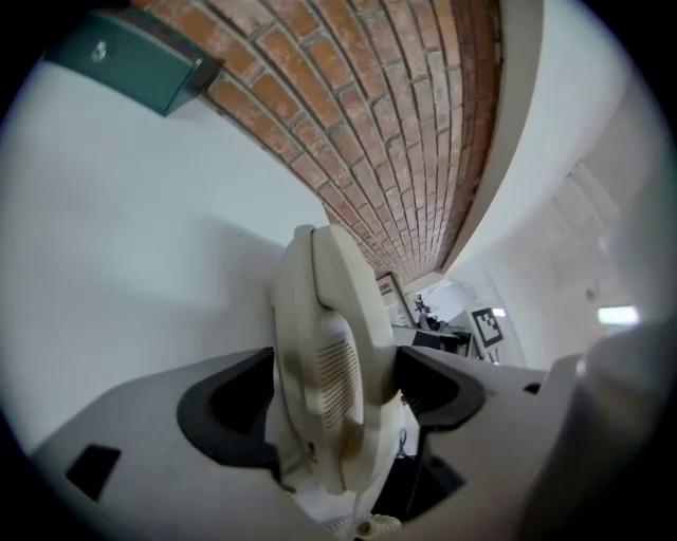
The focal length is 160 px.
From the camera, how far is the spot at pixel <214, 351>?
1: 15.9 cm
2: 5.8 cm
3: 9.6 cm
3

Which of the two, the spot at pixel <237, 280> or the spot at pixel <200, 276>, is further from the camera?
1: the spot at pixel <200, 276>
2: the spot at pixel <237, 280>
2

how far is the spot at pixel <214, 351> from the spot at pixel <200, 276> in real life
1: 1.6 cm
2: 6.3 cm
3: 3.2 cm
2

